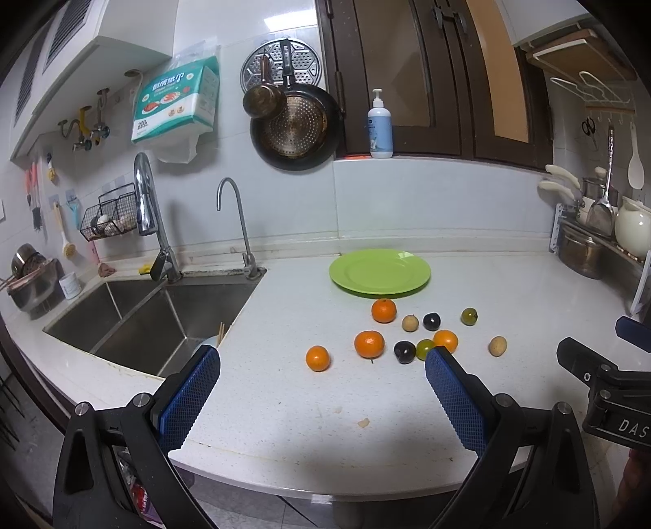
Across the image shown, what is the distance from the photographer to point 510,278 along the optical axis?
0.46 meters

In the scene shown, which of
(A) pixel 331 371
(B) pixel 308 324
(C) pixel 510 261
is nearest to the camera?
(A) pixel 331 371

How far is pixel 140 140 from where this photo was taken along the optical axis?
44.9 cm

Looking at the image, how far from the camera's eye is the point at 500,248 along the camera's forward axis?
590 mm

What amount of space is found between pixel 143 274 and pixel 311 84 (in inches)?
30.26

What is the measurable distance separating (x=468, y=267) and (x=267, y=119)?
0.58 m

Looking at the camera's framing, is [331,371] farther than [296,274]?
No

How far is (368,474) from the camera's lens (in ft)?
0.57

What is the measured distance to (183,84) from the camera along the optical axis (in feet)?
1.31

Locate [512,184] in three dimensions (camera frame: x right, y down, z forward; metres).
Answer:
(0.534, -0.257, 0.518)

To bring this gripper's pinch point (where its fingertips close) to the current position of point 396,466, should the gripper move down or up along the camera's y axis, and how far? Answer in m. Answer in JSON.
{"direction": "down", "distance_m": 0.145}

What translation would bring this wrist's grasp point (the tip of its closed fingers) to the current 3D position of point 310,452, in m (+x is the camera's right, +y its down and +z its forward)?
(-0.012, 0.141, 0.074)

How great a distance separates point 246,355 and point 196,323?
42.3cm

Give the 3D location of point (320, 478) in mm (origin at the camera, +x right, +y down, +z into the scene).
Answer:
(-2, 188, 176)

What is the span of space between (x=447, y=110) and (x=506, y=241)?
0.41 meters

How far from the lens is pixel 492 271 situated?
1.623 feet

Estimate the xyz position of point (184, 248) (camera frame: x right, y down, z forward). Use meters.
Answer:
(-0.440, -0.089, 0.709)

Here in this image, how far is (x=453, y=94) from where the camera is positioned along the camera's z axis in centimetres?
48.7

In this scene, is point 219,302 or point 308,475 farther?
point 219,302

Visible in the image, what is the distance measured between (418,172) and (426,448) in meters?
0.58

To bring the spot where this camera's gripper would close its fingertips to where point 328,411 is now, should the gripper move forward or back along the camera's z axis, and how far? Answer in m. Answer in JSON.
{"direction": "forward", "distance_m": 0.120}

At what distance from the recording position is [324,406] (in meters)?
0.26

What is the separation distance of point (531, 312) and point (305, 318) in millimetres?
424

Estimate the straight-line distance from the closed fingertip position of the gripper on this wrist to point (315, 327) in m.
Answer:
0.27

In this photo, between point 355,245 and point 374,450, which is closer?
point 374,450

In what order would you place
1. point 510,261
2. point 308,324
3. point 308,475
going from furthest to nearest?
1. point 510,261
2. point 308,324
3. point 308,475

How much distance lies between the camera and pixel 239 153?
1.869ft
